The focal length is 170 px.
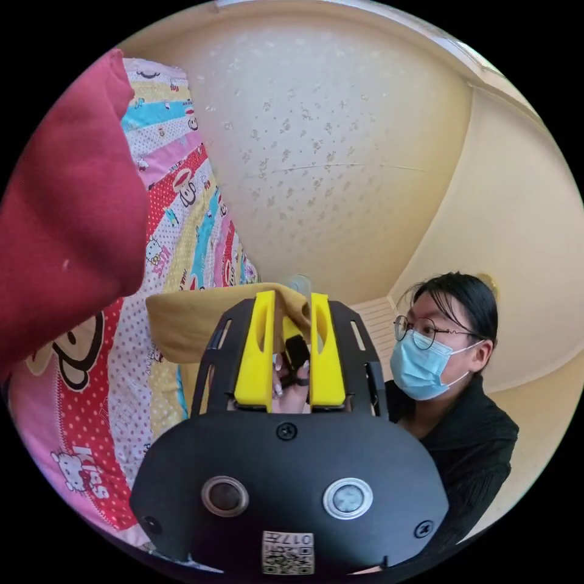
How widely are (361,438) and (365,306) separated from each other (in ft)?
10.06

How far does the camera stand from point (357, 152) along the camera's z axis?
0.87 m

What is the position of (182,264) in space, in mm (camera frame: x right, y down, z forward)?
(-359, -112, 482)

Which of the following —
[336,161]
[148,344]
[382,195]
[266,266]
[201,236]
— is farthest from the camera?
[266,266]

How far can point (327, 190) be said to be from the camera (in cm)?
111.3

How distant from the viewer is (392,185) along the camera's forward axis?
1.11 metres

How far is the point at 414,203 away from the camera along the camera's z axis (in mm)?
1286

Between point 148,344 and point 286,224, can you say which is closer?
point 148,344

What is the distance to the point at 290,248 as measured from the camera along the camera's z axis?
1.55 meters

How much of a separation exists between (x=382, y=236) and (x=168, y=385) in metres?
2.03

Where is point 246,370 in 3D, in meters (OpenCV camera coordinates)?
(-0.021, 0.031, 0.071)

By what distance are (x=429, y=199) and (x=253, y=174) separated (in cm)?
168.7

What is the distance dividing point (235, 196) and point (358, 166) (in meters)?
0.89

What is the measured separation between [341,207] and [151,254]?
4.441ft

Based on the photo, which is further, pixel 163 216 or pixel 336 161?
pixel 336 161

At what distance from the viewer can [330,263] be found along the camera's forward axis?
1.86m

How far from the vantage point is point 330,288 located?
230.2 centimetres

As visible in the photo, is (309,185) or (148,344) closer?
(148,344)

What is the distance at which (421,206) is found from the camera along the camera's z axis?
131.7 centimetres

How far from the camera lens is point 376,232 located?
62.01 inches

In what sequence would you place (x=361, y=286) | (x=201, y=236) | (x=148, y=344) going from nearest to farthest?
(x=148, y=344)
(x=201, y=236)
(x=361, y=286)

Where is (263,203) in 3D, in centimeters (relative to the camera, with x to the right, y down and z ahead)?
(-21.1, -68.5, 110.7)

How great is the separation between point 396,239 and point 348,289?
989 millimetres
